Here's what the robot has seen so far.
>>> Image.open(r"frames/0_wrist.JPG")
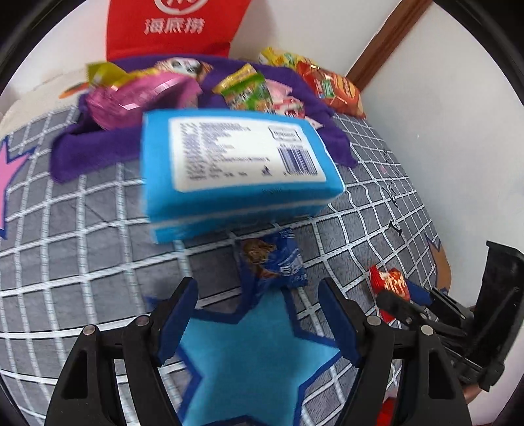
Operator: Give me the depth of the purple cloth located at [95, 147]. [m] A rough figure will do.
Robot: Maybe 0.12 m.
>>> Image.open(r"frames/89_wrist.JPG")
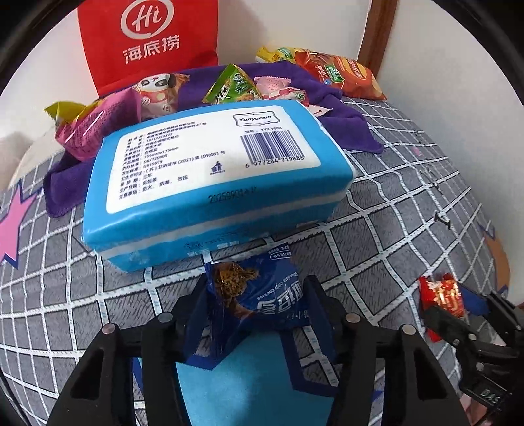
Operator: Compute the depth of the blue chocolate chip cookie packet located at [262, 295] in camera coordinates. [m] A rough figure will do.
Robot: It's about 0.10 m away.
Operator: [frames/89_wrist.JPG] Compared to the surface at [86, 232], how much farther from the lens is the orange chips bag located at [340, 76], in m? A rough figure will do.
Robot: Approximately 0.19 m.
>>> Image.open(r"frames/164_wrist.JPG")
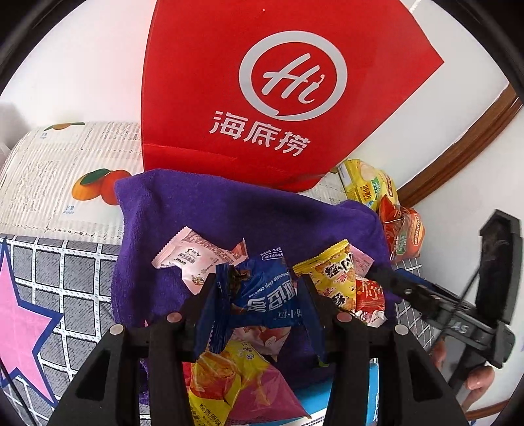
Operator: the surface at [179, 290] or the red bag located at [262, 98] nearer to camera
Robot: The red bag located at [262, 98] is nearer.
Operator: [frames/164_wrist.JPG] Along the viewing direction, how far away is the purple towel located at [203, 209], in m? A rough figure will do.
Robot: Roughly 0.20 m from the viewpoint.
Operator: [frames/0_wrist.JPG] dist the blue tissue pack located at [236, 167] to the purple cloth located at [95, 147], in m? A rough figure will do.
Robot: Just about 0.13 m.
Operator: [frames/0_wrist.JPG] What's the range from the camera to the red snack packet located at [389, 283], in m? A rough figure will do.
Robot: Estimated at 0.15 m.
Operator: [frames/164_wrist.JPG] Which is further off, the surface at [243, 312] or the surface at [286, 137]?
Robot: The surface at [286, 137] is farther.
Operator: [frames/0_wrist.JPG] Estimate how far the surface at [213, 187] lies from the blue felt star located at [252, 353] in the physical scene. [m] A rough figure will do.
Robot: My estimate is 0.12 m.
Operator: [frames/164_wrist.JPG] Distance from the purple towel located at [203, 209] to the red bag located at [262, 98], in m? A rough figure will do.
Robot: Approximately 0.12 m.
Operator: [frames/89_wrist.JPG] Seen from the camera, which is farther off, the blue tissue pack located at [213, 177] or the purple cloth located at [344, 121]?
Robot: Probably the purple cloth.
